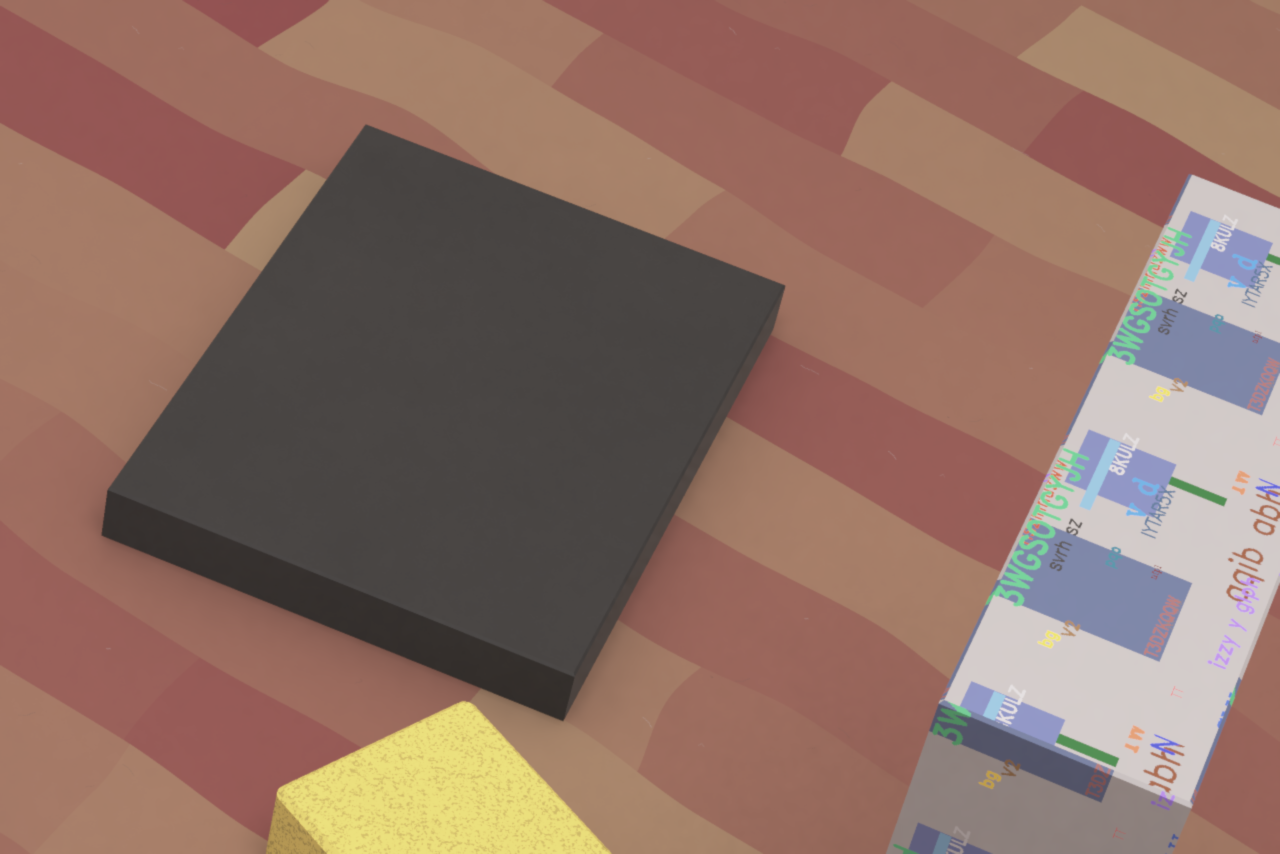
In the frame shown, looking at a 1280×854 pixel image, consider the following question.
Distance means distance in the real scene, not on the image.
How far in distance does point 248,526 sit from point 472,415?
0.089 metres

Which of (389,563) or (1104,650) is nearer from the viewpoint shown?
(1104,650)

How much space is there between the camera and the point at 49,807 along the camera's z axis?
3.706 ft

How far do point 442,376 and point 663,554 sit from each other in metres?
0.089

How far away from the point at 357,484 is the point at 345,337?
0.065 m

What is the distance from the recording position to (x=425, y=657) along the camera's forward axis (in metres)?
1.191

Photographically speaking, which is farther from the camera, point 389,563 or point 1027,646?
point 389,563

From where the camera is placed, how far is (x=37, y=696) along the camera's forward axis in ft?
3.800

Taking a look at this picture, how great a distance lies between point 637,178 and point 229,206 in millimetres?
144

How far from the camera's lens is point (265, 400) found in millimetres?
1233

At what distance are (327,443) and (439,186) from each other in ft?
0.430

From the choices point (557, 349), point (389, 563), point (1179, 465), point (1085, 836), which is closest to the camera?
point (1085, 836)

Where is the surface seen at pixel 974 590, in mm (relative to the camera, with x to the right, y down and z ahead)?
(105, 51, 1261)

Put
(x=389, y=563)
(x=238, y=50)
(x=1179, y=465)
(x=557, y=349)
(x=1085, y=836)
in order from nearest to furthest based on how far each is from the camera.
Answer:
(x=1085, y=836) < (x=1179, y=465) < (x=389, y=563) < (x=557, y=349) < (x=238, y=50)

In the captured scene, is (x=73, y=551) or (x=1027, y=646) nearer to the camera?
(x=1027, y=646)

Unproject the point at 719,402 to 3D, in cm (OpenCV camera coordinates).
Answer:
(2.5, -0.8, 127.0)

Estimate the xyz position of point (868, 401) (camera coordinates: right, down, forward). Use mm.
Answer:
(75, -8, 1316)

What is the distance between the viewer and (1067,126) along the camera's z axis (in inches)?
56.74

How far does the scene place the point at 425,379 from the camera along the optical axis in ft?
4.110

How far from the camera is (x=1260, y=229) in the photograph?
0.944 m

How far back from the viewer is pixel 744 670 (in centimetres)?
121.8

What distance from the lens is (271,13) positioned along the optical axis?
1403 mm

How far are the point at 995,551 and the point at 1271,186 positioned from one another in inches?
9.22
